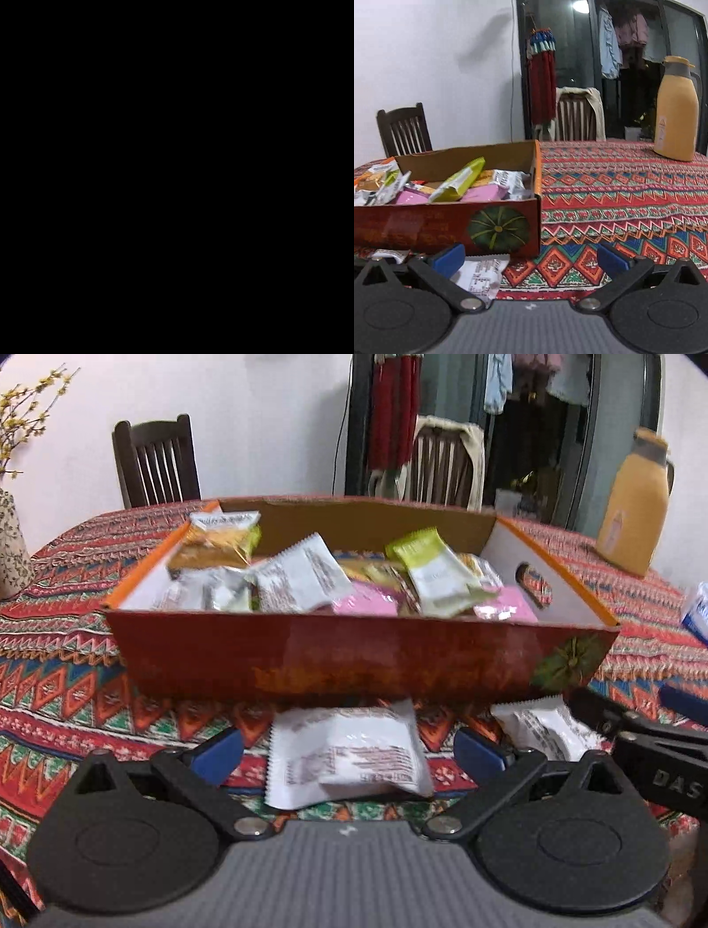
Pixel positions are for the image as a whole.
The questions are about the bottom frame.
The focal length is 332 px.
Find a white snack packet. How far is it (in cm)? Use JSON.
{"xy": [348, 759], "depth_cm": 14.3}
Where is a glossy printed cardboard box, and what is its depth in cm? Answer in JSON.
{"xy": [354, 659], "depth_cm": 17.2}
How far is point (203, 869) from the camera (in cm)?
4.3
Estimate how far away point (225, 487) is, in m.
1.436
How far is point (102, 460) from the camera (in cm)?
54.6
